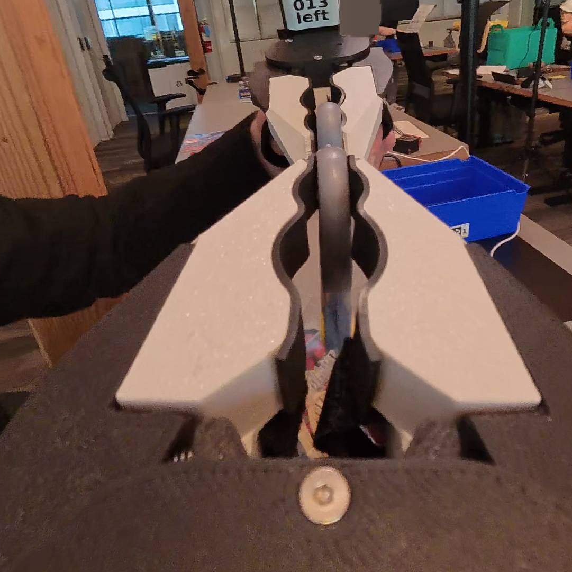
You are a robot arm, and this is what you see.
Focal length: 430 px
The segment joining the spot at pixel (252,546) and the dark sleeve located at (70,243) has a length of 461 mm.
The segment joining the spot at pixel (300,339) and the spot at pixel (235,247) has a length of 26 mm.
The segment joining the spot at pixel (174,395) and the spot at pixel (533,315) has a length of 62 mm.
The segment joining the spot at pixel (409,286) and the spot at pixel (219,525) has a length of 50 mm.
